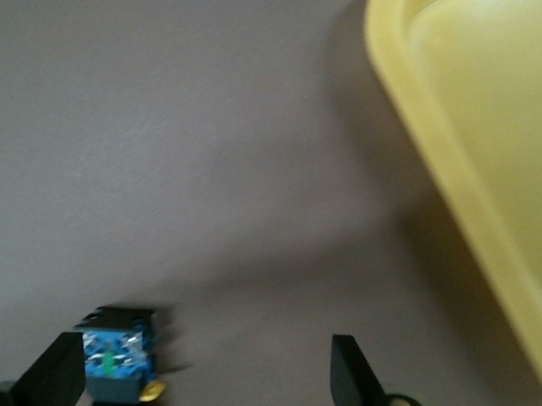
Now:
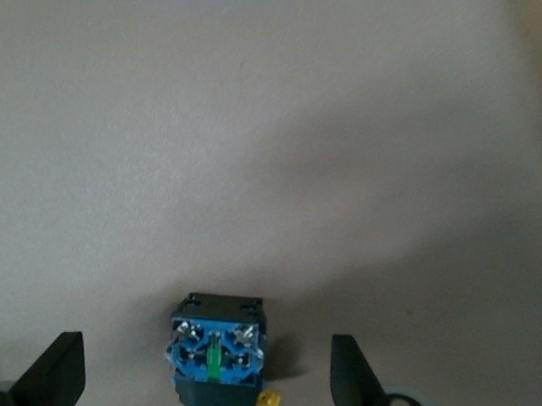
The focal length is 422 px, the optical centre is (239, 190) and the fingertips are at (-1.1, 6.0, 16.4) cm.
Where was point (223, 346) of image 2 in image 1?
[114, 350]
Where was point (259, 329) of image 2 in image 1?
[143, 335]
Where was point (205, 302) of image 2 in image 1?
[105, 315]
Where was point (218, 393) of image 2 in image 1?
[112, 386]
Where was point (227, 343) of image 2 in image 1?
[116, 348]
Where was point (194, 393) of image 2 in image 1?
[96, 386]
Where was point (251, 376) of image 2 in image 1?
[135, 371]
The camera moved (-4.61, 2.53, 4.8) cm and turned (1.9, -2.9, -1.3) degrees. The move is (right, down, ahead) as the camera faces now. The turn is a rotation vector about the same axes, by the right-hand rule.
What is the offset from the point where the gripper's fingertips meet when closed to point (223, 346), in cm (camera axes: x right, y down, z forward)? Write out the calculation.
In image 1: (114, 350)
Lens distortion: small
With the camera's turn undone = (114, 350) rotated by (-1.9, 2.9, 1.3) degrees = (132, 361)
Parallax in x = 132 - 223 = -91 px
Pixels from centre = 132 - 239 = -107 px
Depth = (focal length * move right - pixels from centre * move ahead) / parallax = (422 * (-4.61) - (-107) * 4.8) / (-91) = (-1945.42 - (-513.6)) / (-91) = -1431.82 / (-91) = 15.7 cm
Right of the camera = (x - centre x) * depth / focal length = (223 - 239) * 15.7 / 422 = -0.6 cm
Down from the camera = (y - centre y) * depth / focal length = (346 - 190) * 15.7 / 422 = 5.8 cm
From the fingertips = (right, down, depth) - fingertips = (-0.6, 5.8, 15.7) - (-1.1, 6.0, 16.4) = (0.5, -0.2, -0.7) cm
If I closed now, would that point be between the fingertips? yes
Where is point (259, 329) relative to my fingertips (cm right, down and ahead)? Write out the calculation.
In image 1: (143, 335)
Lens distortion: small
With the camera's turn undone = (143, 335) rotated by (-1.9, 2.9, 1.3) degrees = (161, 347)
Parallax in x = 161 - 259 = -98 px
Pixels from centre = 161 - 239 = -78 px
Depth = (focal length * move right - pixels from centre * move ahead) / parallax = (422 * (-4.61) - (-78) * 4.8) / (-98) = (-1945.42 - (-374.4)) / (-98) = -1571.02 / (-98) = 16.0 cm
Right of the camera = (x - centre x) * depth / focal length = (259 - 239) * 16.0 / 422 = 0.8 cm
Down from the camera = (y - centre y) * depth / focal length = (329 - 190) * 16.0 / 422 = 5.3 cm
From the fingertips = (right, down, depth) - fingertips = (0.8, 5.3, 16.0) - (-1.1, 6.0, 16.4) = (1.9, -0.7, -0.4) cm
If I closed now, would that point be between the fingertips? yes
